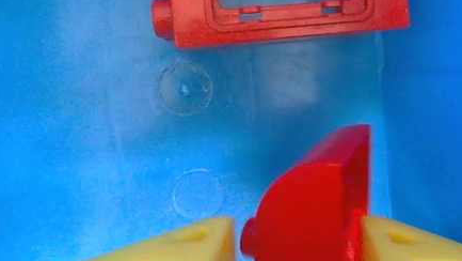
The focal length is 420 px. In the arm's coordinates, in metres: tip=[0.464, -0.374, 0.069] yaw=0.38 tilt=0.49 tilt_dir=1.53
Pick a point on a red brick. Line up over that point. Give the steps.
Red brick: at (307, 252)
Spot straight below the gripper: (297, 239)
Gap right in the image ≈ 0.000 m
Gap up in the image ≈ 0.001 m
Image right, in the arm's axes = (cos(yaw), sin(yaw)) = (cos(0.38), sin(0.38)) = (0.929, 0.371)
Image up, in the arm's axes = (-sin(yaw), cos(yaw)) = (-0.371, 0.929)
Move = gap right * image right + gap up * image up = 0.000 * (0.929, 0.371) + 0.001 * (-0.371, 0.929) = (0.000, 0.001) m
New position = tip + move = (0.464, -0.374) + (0.000, 0.001) = (0.464, -0.373) m
Length of the move = sqrt(0.000^2 + 0.001^2) = 0.001 m
Lined up before moving (within 0.02 m)? 0.001 < 0.02, so yes
